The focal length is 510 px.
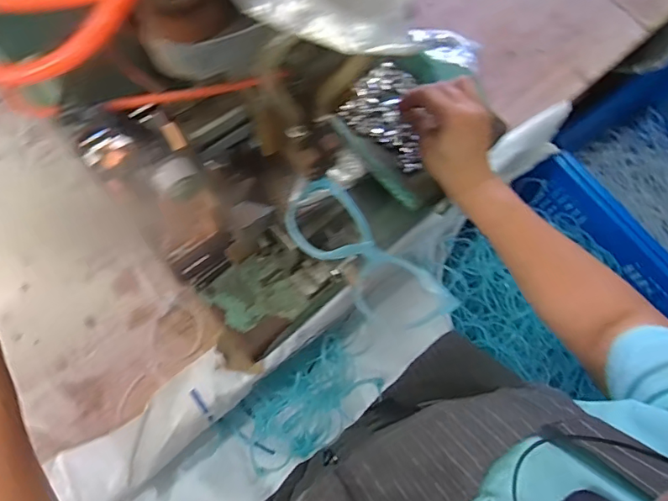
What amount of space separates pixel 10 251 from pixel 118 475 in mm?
264

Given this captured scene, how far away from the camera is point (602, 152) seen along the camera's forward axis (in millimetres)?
1393

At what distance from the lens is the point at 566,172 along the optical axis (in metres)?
1.008

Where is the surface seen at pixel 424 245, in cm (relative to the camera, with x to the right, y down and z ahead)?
(16.5, -0.8, 91.5)

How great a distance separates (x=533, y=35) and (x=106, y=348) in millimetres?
644

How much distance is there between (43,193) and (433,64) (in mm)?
454

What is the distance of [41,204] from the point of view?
559 millimetres

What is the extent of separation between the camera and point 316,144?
326 mm

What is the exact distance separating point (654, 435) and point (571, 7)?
2.006 ft

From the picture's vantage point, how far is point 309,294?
47.8 centimetres

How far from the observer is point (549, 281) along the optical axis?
46.3 cm

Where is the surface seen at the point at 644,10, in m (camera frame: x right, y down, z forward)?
(0.434, -0.334, 0.697)

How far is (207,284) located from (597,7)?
2.115 feet

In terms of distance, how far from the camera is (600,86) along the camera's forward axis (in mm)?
1355

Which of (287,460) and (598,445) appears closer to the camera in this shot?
(598,445)

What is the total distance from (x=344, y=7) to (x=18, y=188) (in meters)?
0.510

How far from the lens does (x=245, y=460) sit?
24.77 inches

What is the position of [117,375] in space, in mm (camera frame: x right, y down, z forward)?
(-214, 123, 502)

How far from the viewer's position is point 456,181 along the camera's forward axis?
470 mm

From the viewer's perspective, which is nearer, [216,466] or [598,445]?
[598,445]

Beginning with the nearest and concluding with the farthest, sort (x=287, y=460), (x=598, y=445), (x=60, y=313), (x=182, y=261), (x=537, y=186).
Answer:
(x=598, y=445), (x=182, y=261), (x=60, y=313), (x=287, y=460), (x=537, y=186)

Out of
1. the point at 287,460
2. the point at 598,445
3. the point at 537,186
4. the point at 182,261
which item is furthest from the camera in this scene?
the point at 537,186
